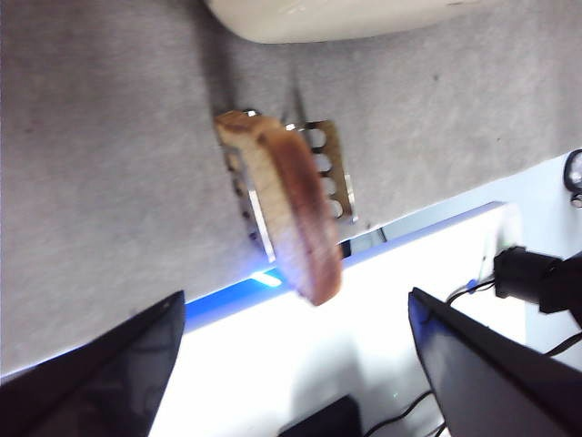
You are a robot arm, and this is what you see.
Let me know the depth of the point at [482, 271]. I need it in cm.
50.1 centimetres

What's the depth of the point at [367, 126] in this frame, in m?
0.381 metres

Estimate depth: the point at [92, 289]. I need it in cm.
28.1 centimetres

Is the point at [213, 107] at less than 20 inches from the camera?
yes

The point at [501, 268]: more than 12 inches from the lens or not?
yes

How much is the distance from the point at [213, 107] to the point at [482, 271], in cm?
37.6 centimetres

